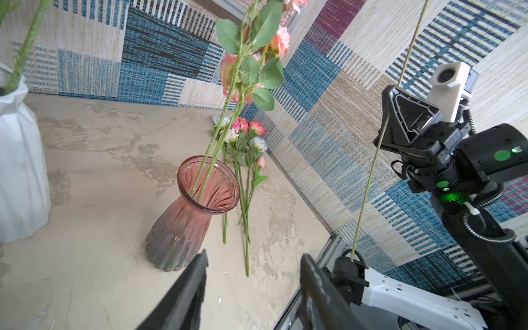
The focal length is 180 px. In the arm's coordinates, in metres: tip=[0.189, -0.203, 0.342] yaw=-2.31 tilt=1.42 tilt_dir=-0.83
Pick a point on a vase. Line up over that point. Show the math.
Vase: at (176, 234)
Where the gripper would land: below the image
Gap right in the image ~ -0.014 m
Gap up in the image ~ 0.132 m
Image right, in the arm's axes = (cos(yaw), sin(yaw)) = (cos(-2.31), sin(-2.31)) = (-0.674, -0.739)
Image up, in the arm's axes = (-sin(yaw), cos(yaw)) = (0.739, -0.674)
Move = gap right * image right + gap up * image up = -0.014 * (-0.674, -0.739) + 0.132 * (0.739, -0.674) = (0.107, -0.079) m
Target = tip + move = (0.189, -0.203) + (0.107, -0.079) = (0.296, -0.282) m
Distance to move = sqrt(0.107**2 + (-0.079)**2) = 0.133 m
Lined up before moving (within 0.02 m)? 0.133 >= 0.02, so no
